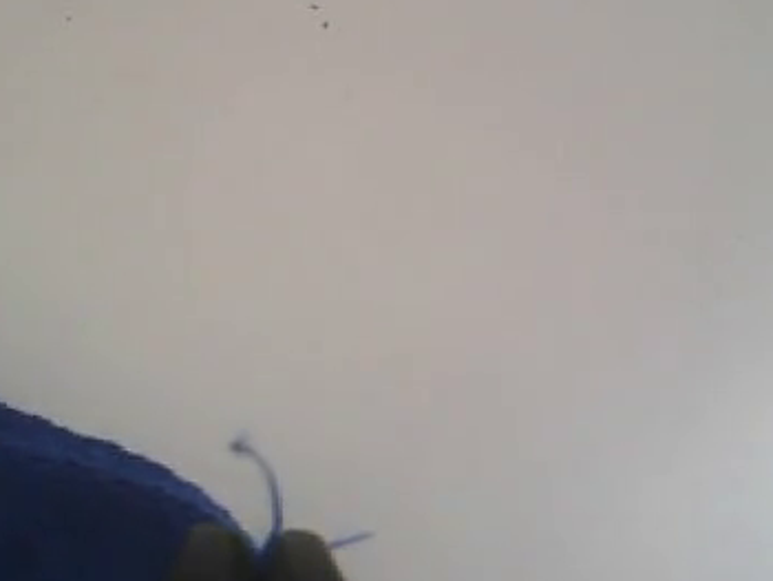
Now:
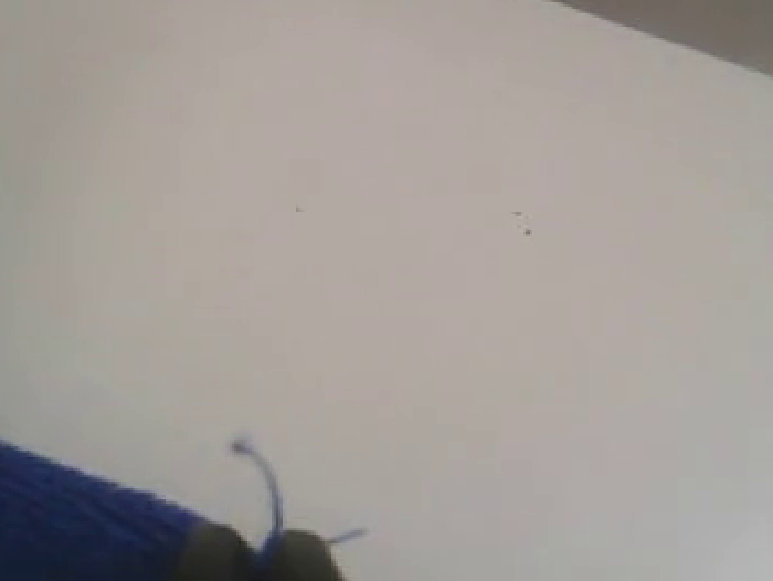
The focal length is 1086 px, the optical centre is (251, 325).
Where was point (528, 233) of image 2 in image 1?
[329, 30]
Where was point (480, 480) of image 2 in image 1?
[281, 284]
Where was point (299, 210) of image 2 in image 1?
[73, 25]
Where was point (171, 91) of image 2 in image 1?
out of view
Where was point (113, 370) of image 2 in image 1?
out of view
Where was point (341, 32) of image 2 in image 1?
out of view
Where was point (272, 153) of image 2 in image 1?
out of view
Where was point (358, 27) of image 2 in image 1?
out of view
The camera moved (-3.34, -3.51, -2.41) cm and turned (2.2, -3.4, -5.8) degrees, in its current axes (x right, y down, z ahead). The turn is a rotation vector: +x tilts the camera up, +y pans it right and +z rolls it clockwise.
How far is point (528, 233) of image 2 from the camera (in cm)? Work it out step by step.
Match in image 1: (329, 30)
Lens distortion: small
Without the rotation = (329, 30) rotated by (-2.2, 3.4, 5.8) degrees = (420, 85)
Parallax in y = 85 - 233 = -148 px
Pixels from centre = 85 - 325 = -240 px
Depth = (focal length * move down - pixels from centre * move ahead) / parallax = (1086 * (-3.51) - (-240) * (-2.41)) / (-148) = (-3811.86 - 578.4) / (-148) = -4390.26 / (-148) = 29.7 cm
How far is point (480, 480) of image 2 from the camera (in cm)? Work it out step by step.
Match in image 1: (281, 284)
Lens distortion: small
Without the rotation = (281, 284) rotated by (-2.2, 3.4, 5.8) degrees = (347, 332)
Parallax in y = 332 - 480 = -148 px
Pixels from centre = 332 - 325 = 7 px
Depth = (focal length * move down - pixels from centre * move ahead) / parallax = (1086 * (-3.51) - 7 * (-2.41)) / (-148) = (-3811.86 - (-16.87)) / (-148) = -3794.99 / (-148) = 25.6 cm
